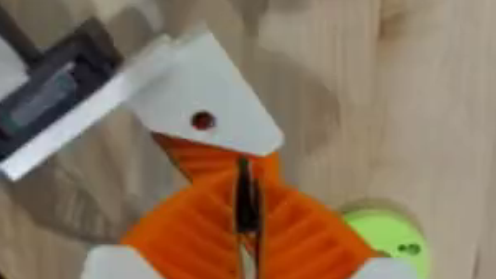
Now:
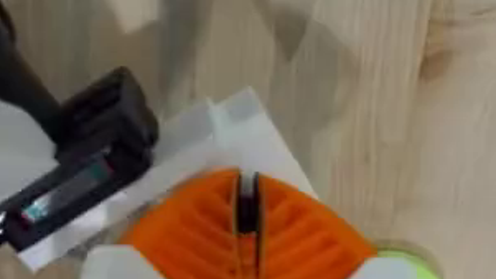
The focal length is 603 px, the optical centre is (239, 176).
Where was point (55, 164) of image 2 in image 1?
[26, 78]
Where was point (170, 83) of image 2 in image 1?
hidden
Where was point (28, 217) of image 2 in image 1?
[8, 130]
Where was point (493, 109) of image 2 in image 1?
[451, 65]
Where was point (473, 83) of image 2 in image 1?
[430, 41]
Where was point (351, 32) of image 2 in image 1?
[310, 1]
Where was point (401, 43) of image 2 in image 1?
[358, 9]
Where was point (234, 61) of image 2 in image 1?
hidden
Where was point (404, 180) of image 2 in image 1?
[376, 139]
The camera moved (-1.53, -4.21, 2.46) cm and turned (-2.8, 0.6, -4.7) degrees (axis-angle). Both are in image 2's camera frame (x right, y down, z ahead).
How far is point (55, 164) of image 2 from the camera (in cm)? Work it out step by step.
In image 1: (26, 78)
Lens distortion: small
With the camera's turn undone = (26, 78) rotated by (2.8, -0.6, 4.7) degrees = (27, 29)
Disparity in y = 29 - 164 = -135 px
Pixels from centre = 29 - 176 = -147 px
Depth = (focal length * move down - pixels from centre * move ahead) / disparity = (603 * (-4.21) - (-147) * 2.46) / (-135) = (-2538.63 - (-361.62)) / (-135) = -2177.01 / (-135) = 16.1 cm
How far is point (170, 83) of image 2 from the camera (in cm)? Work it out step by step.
In image 1: hidden, so can't triangulate
Depth ≈ 36.6 cm
